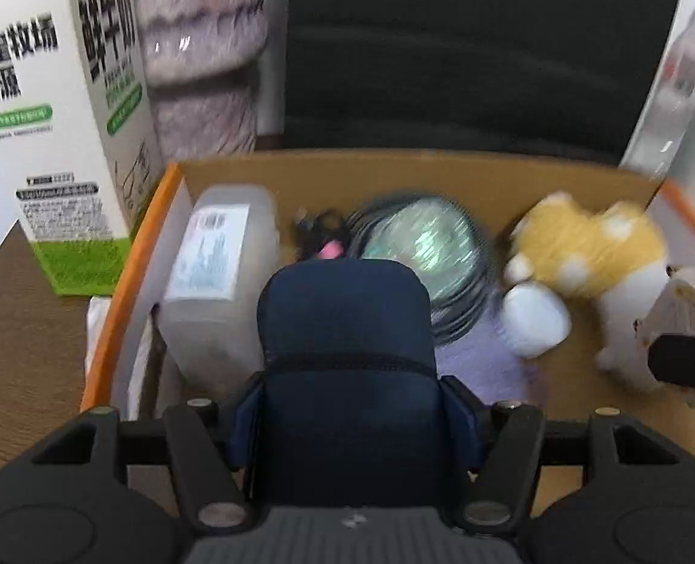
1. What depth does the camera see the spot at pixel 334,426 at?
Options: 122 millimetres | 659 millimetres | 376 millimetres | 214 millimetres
122 millimetres
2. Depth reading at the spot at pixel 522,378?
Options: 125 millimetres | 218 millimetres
218 millimetres
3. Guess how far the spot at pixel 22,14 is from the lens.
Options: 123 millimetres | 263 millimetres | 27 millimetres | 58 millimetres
123 millimetres
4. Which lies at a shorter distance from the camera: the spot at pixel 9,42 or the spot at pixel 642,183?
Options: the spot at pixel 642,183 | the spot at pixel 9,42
the spot at pixel 9,42
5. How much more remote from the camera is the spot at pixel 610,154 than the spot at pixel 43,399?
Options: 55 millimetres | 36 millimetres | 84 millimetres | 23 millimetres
84 millimetres
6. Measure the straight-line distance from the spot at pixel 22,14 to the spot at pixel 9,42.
14 millimetres.
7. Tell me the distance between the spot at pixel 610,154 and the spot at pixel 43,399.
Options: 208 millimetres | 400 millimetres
400 millimetres
